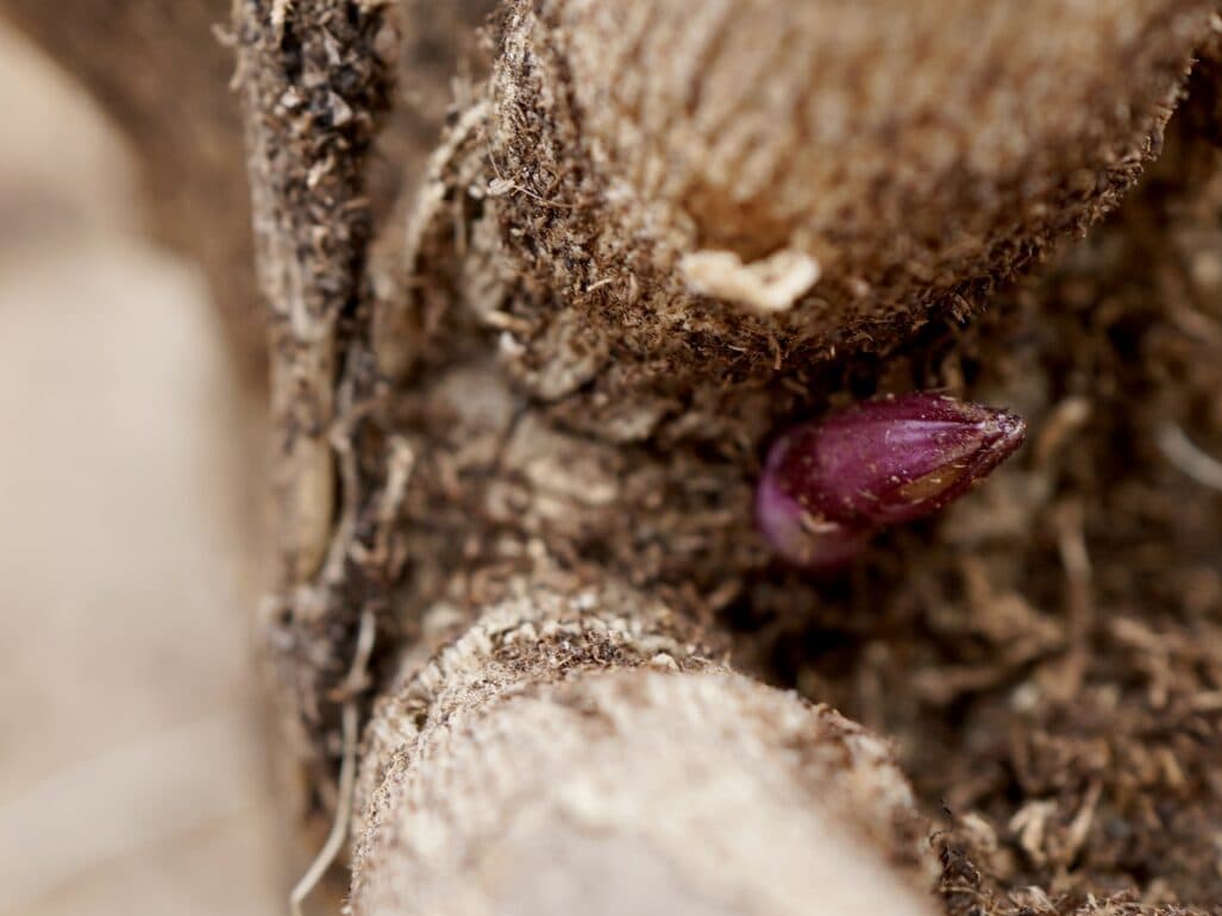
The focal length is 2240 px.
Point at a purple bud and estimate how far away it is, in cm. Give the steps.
Location: (876, 470)
Edges: (758, 520), (1015, 415)
Span in the image = sqrt((1015 - 758)^2 + (520 - 415)^2) = 278 px
True span: about 1.1 cm
Depth = focal length * true span / span in the image = 2240 * 1.1 / 278 = 8.9 cm
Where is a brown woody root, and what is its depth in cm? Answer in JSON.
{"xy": [351, 25], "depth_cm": 9.1}
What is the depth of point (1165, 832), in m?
0.10
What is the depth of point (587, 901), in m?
0.07
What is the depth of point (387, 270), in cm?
9.8
